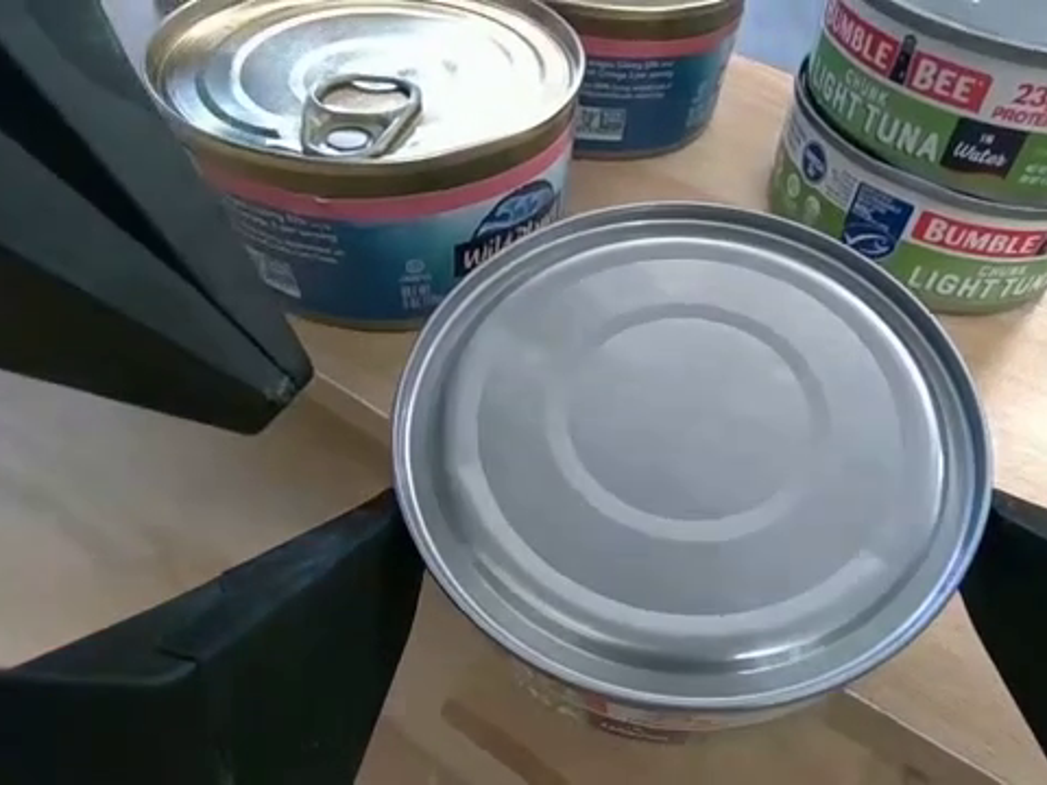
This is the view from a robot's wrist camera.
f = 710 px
- A crop window starts centred on the image; to bring it closer to the lid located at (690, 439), should it slide right or left?
- Right
- From which side should air be blown at the lid to move it toward the photo's middle, left or right?
- Right
